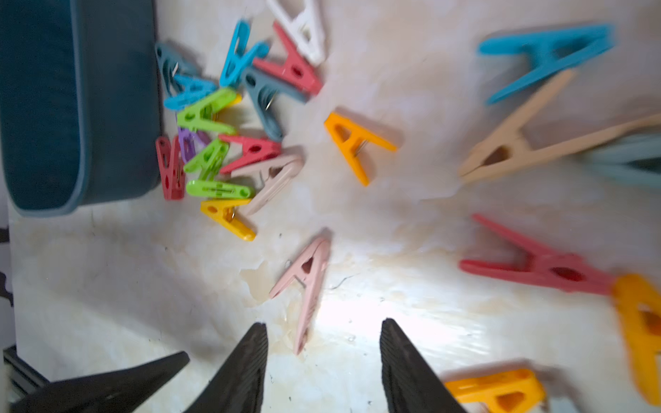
Input: How far is pixel (194, 279) from where the picture was taken? No need to be exact.
Output: 9 inches
Input: How far is pixel (608, 169) from where the picture was taken? No need to be exact.
Output: 4 inches
Input: How far is pixel (72, 184) from where the picture was taken? No need to be exact.
Output: 10 inches
Input: How far is pixel (424, 57) from where the picture was taken? No need to be exact.
Output: 6 inches
